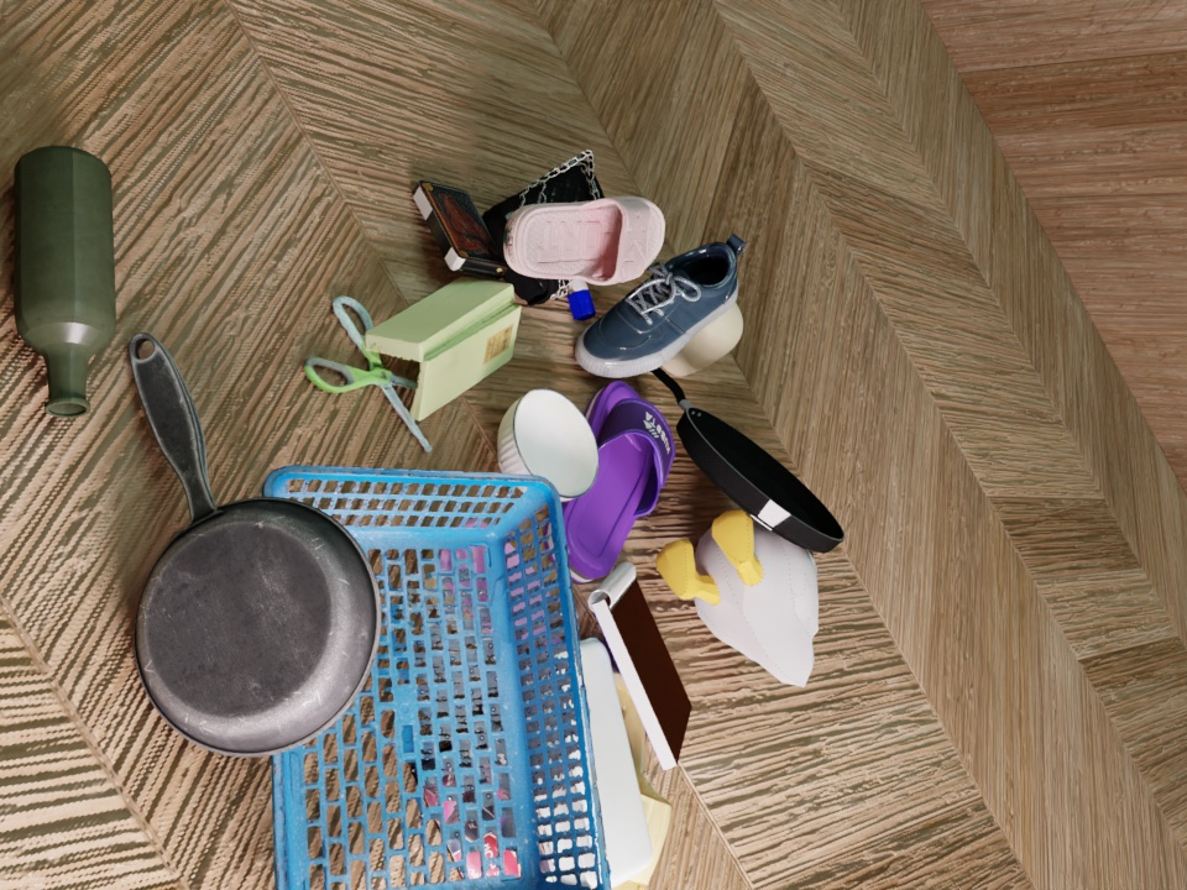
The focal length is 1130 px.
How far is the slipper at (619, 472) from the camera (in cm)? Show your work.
Edges: (628, 383), (579, 583)
Real size across the line of sight: about 22.3 cm
Size in pixels = sqrt((628 - 579)^2 + (583 - 383)^2) = 206 px
Depth = focal length * real size / size in pixels = 1130 * 22.3 / 206 = 122.3 cm
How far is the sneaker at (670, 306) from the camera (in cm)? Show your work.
Edges: (589, 373), (741, 240)
Real size across the line of sight: about 23.3 cm
Size in pixels = sqrt((741 - 589)^2 + (373 - 240)^2) = 202 px
Depth = focal length * real size / size in pixels = 1130 * 23.3 / 202 = 130.3 cm
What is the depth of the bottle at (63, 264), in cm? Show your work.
Edges: (65, 145), (65, 417)
Real size across the line of sight: about 20.5 cm
Size in pixels = 417 - 145 = 272 px
Depth = focal length * real size / size in pixels = 1130 * 20.5 / 272 = 85.2 cm
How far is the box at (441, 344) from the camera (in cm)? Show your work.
Edges: (392, 357), (505, 282)
Real size across the line of sight: about 13.6 cm
Size in pixels = sqrt((505 - 392)^2 + (357 - 282)^2) = 136 px
Depth = focal length * real size / size in pixels = 1130 * 13.6 / 136 = 113.0 cm
